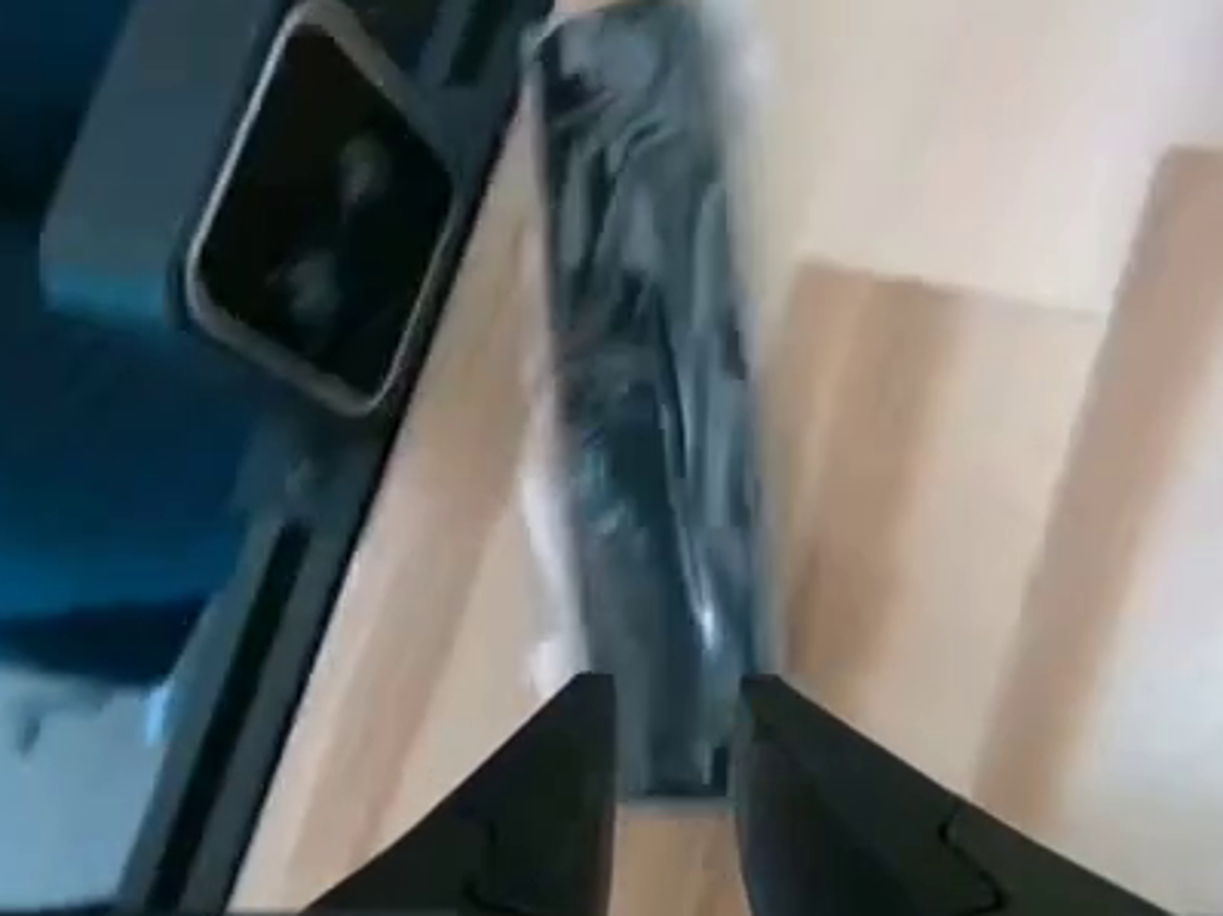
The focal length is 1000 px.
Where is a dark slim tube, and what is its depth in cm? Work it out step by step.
Position in the image: (642, 387)
Edge pixels: (556, 408), (751, 389)
Size in the image = sqrt((751 - 556)^2 + (408 - 389)^2) = 196 px
Real size: about 2.8 cm
Distance from the camera = focal length * real size / size in the image = 1000 * 2.8 / 196 = 14.3 cm
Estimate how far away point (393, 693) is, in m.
0.153
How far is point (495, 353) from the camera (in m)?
0.158
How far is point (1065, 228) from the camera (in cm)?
13.4
